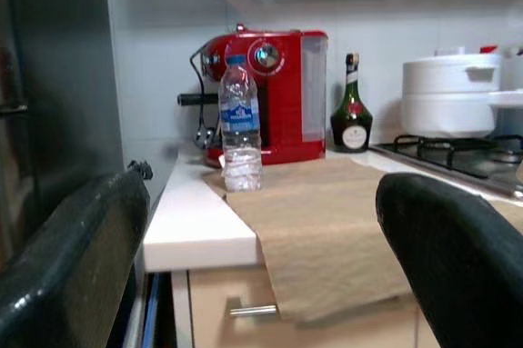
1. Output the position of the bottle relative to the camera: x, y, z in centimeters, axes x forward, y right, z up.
(55.2, 0.2, 8.7)
